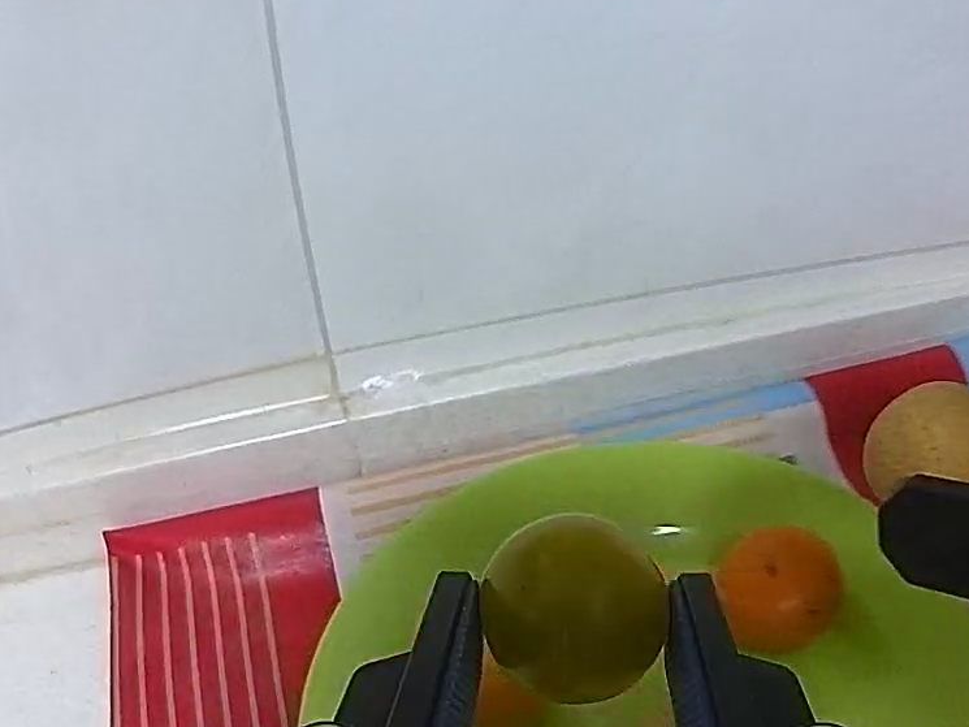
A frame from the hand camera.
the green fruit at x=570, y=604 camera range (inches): 4
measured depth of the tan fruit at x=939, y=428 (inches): 5
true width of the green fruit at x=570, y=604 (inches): 1
